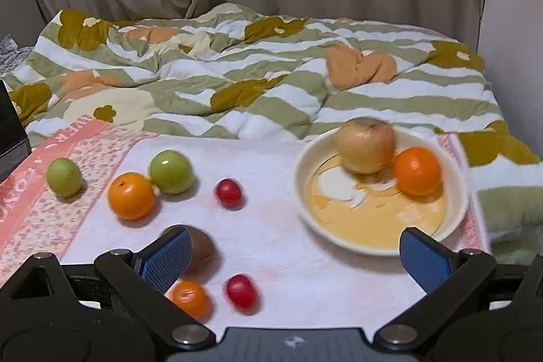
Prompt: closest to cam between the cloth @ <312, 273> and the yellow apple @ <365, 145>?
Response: Going with the cloth.

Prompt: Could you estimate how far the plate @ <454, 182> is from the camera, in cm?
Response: Somewhere near 38.7 centimetres.

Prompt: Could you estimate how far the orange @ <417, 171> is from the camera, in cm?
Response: Approximately 38.0 centimetres.

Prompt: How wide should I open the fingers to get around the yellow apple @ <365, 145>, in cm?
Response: Around 7.0 centimetres, I'd say.

